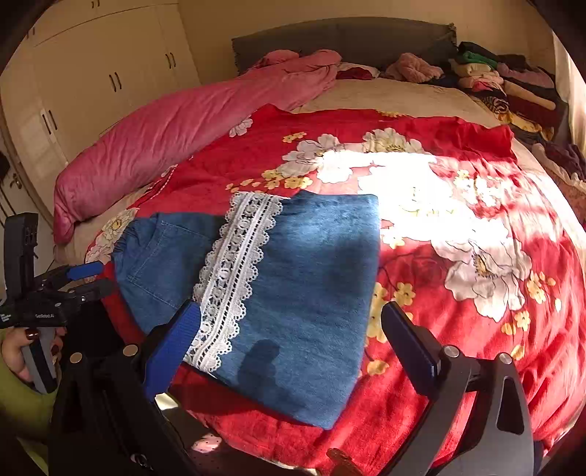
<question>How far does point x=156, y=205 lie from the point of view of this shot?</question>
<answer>40.1 cm</answer>
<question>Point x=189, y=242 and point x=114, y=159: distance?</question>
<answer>41.7 cm</answer>
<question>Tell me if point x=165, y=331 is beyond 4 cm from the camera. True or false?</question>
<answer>True</answer>
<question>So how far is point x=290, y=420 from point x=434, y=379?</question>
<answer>14.9 cm</answer>
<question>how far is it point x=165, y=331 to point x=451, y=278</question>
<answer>23.9 cm</answer>
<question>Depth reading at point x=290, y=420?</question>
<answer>14.8 cm</answer>
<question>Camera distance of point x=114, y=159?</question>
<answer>42.2 cm</answer>
